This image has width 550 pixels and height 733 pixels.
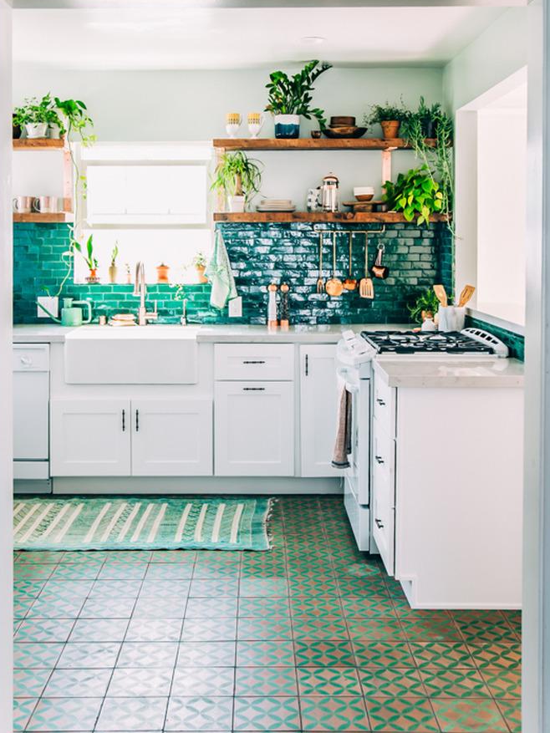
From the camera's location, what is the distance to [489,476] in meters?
3.81

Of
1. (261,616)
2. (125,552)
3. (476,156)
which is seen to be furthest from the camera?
(476,156)

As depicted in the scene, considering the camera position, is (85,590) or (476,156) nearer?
(85,590)

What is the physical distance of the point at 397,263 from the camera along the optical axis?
6122 millimetres

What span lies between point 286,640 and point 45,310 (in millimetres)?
3275

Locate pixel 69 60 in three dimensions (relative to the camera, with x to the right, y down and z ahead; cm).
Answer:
(-127, -189, 575)

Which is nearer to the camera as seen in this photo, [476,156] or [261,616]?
[261,616]

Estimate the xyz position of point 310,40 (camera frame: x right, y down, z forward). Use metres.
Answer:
(0.20, -1.82, 5.19)

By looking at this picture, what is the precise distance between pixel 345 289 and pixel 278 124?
114 centimetres

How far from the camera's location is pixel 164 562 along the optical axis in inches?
176

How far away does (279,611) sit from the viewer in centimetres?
386

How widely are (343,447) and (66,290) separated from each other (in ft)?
7.94

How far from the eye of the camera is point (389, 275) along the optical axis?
6122mm

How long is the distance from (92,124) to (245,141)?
1043 mm

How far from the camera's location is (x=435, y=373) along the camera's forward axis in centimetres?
384

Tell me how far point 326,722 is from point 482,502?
1.26m

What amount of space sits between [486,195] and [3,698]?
164 inches

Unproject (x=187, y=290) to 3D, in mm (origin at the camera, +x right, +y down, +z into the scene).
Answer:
(-578, -503, 6152)

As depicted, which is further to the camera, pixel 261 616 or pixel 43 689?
pixel 261 616

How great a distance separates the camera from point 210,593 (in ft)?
13.3

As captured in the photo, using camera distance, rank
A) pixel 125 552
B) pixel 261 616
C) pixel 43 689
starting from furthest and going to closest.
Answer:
pixel 125 552, pixel 261 616, pixel 43 689

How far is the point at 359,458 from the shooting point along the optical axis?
4.53 metres

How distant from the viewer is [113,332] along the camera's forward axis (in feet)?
19.1
